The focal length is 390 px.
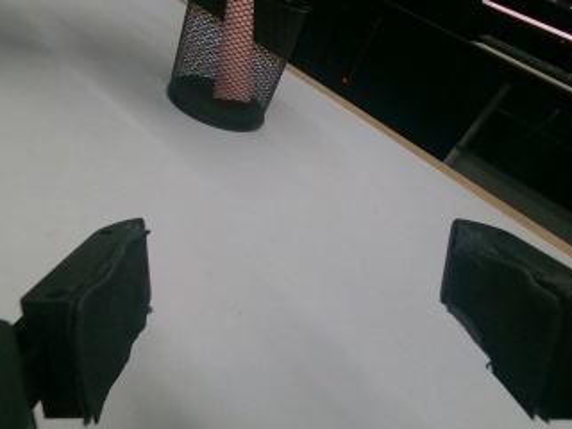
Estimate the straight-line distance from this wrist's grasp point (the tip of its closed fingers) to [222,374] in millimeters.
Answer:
64

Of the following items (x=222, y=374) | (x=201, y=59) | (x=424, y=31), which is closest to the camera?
(x=222, y=374)

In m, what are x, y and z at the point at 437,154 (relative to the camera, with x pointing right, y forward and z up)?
(0.627, 1.658, 0.249)

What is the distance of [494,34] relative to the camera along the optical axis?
4.694ft

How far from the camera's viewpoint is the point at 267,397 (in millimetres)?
142

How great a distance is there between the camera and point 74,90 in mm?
253

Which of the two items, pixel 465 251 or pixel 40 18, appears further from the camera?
pixel 40 18

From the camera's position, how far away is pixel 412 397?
169 mm

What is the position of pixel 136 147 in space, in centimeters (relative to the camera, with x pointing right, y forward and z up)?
(-9.1, 23.1, 4.1)

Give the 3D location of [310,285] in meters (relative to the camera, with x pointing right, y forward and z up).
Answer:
(0.012, 0.198, -0.036)

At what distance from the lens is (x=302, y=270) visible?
0.204 metres

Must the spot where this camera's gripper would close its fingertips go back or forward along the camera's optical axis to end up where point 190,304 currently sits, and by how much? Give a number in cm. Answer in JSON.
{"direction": "forward", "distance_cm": 4.7}

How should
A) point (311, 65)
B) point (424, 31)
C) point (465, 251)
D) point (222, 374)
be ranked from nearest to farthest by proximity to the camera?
point (465, 251) < point (222, 374) < point (424, 31) < point (311, 65)

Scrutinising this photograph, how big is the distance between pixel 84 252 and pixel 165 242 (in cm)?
10.8

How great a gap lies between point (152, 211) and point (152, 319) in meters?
0.064

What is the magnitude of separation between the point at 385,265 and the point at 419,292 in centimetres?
2.4

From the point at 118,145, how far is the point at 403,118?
1.666 metres

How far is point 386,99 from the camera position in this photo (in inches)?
69.80

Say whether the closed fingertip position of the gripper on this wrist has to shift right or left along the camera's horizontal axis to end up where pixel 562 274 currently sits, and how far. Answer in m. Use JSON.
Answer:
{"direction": "right", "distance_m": 0.048}

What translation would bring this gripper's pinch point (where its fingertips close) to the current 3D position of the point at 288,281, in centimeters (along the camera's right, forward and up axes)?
(-0.1, 8.1, -2.5)

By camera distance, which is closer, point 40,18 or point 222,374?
point 222,374

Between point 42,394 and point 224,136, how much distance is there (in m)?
0.240

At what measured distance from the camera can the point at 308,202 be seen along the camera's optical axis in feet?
0.849

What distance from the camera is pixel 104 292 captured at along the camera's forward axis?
0.067m

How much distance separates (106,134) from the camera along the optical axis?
0.749 ft

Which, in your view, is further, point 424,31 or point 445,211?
point 424,31

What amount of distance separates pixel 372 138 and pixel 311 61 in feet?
4.658
